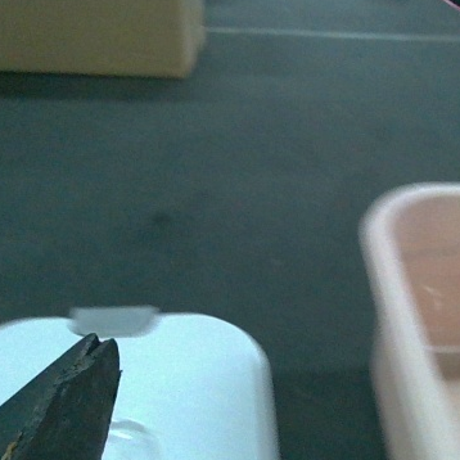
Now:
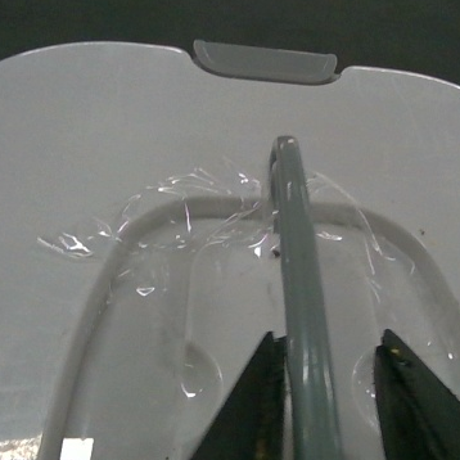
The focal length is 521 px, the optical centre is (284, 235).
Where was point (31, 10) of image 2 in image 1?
[204, 134]
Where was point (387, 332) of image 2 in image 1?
on the gripper
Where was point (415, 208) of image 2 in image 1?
out of view
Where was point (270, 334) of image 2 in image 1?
on the gripper
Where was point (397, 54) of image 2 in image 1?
out of view
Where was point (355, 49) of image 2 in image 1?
out of view
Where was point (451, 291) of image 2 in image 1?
out of view
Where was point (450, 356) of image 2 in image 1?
out of view
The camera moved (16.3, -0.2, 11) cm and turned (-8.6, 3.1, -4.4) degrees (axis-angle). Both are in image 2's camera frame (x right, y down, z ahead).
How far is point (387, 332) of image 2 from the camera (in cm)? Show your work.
Match in image 1: it moves with the camera, so can't triangulate
Depth ≈ 9.4 cm
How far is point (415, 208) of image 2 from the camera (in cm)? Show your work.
Match in image 1: out of view, so can't triangulate
Depth ≈ 16.9 cm
